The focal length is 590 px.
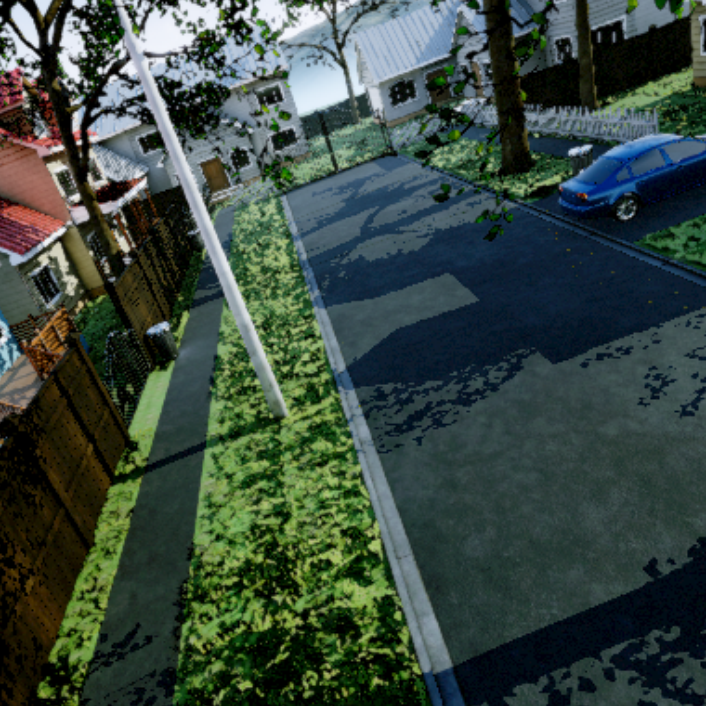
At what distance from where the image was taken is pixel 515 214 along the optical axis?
61.2 ft

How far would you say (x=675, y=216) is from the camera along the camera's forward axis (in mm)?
14755

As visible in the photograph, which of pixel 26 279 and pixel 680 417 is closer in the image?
pixel 680 417

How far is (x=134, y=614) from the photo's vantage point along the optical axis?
7749mm

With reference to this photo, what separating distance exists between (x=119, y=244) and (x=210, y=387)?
763 inches

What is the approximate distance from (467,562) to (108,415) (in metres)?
7.85

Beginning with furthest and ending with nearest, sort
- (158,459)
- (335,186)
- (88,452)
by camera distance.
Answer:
(335,186) > (158,459) > (88,452)

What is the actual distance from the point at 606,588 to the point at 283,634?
3.60 meters

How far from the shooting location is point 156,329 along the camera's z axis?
15598 mm

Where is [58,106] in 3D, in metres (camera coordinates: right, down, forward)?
(-9.62, -8.03, 18.47)

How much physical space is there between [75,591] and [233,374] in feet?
21.0

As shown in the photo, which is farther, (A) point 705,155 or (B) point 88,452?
(A) point 705,155

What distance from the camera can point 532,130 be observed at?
27.5 m

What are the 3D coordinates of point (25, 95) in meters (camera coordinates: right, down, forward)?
(-13.62, -10.68, 23.34)

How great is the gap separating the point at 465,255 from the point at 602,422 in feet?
28.2

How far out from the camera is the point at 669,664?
18.9 feet

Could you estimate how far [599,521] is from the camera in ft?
24.4

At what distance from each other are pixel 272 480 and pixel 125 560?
8.60ft

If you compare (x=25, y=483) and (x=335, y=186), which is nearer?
(x=25, y=483)

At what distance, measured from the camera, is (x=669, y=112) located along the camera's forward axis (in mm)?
22612

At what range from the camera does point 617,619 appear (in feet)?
20.5

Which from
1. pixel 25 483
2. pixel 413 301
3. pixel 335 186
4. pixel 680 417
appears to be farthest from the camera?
pixel 335 186

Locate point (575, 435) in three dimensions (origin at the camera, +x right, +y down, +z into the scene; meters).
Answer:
(3.09, 1.18, 8.91)
